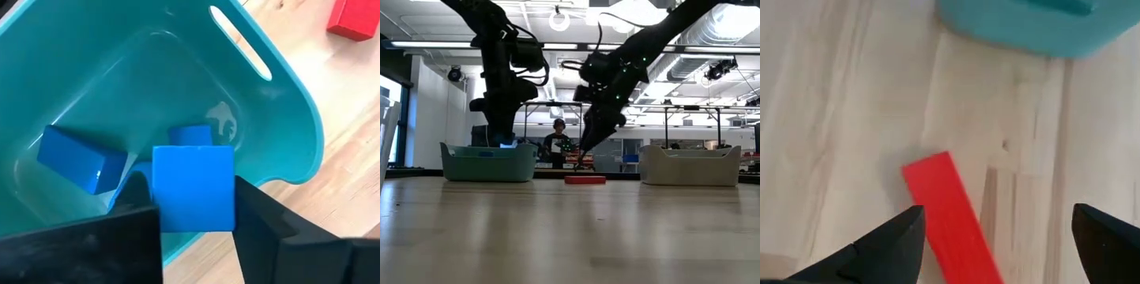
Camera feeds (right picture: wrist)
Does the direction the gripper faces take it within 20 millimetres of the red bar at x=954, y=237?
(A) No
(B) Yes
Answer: (A)
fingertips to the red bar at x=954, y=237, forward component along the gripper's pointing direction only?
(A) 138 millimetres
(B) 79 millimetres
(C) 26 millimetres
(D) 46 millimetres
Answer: (D)
